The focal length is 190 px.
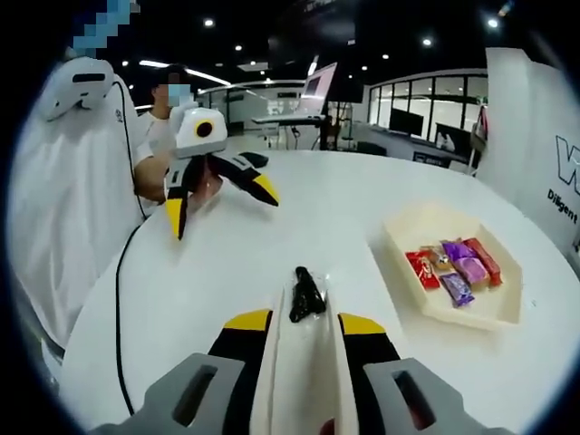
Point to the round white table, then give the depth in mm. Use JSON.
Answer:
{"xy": [272, 227], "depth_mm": 247}

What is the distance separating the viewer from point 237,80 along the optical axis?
4088 mm

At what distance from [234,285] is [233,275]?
13mm

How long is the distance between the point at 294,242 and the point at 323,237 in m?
0.036

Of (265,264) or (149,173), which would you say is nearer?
(265,264)

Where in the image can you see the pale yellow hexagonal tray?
(494, 308)

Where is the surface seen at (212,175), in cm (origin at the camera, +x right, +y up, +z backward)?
(-14.4, 8.3, -28.0)

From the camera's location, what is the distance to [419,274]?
157 mm

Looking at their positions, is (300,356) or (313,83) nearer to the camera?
(300,356)

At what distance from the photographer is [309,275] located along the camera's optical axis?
172mm

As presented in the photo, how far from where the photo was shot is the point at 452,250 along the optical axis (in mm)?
180

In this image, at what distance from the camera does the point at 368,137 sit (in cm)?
292.7

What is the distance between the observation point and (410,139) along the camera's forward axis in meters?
2.081

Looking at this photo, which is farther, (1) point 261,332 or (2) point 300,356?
(2) point 300,356

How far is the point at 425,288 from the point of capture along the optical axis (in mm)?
148

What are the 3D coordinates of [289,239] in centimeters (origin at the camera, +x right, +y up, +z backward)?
(-1.4, -1.5, -22.5)

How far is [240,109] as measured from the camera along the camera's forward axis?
456.5 centimetres

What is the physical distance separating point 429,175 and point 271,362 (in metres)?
0.700

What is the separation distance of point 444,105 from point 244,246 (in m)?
4.738
